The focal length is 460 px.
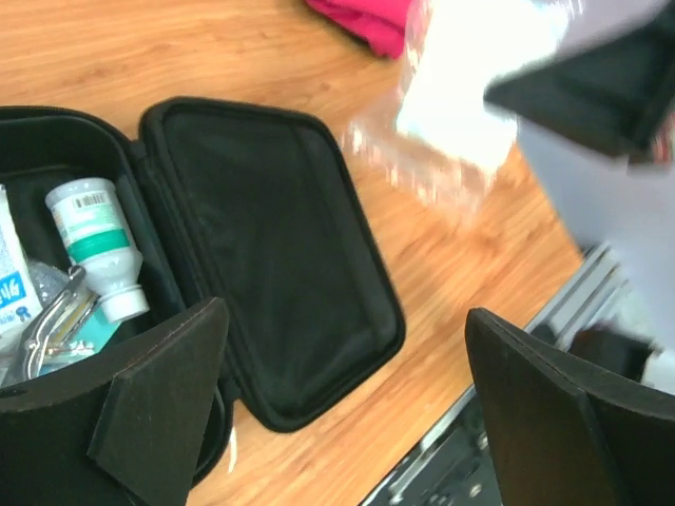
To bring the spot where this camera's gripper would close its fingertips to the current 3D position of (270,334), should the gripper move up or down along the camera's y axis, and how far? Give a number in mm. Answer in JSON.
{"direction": "down", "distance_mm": 38}

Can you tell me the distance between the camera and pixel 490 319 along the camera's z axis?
0.410 feet

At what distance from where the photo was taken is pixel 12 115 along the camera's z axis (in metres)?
0.277

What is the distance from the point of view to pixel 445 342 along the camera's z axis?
50.0 cm

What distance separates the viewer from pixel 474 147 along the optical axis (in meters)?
0.255

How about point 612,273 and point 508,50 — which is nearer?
point 508,50

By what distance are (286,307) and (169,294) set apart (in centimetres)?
8.4

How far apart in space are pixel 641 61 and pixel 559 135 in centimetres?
4.9

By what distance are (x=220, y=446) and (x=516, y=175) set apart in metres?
0.536

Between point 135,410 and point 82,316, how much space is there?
0.873 feet

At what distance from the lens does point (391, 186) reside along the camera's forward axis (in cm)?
52.2

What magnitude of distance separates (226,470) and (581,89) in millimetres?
358

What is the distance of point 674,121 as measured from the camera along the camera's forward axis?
20.6cm

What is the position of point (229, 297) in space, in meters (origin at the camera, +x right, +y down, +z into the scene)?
(-0.072, 0.030, 0.304)

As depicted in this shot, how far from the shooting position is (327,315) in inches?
14.89

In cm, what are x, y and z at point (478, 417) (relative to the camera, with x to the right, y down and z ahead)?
(15.3, 17.9, 48.8)

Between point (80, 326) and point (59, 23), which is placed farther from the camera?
point (59, 23)

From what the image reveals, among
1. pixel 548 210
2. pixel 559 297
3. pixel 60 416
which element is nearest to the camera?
pixel 60 416

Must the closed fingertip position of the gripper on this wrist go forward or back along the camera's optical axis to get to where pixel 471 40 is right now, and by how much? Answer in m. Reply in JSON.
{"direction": "forward", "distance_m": 0.091}

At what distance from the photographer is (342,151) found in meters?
0.500

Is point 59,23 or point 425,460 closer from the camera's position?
point 59,23

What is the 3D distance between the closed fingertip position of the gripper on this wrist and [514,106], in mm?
165

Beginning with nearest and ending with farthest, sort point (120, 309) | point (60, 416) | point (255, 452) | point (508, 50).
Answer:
point (60, 416) < point (508, 50) < point (120, 309) < point (255, 452)

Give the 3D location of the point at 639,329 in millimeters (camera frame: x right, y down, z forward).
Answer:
(468, 118, 688)

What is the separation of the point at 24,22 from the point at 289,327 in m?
0.332

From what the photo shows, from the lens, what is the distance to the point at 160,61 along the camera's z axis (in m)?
0.425

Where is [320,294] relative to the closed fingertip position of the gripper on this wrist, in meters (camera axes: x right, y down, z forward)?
(-0.017, 0.015, 0.230)
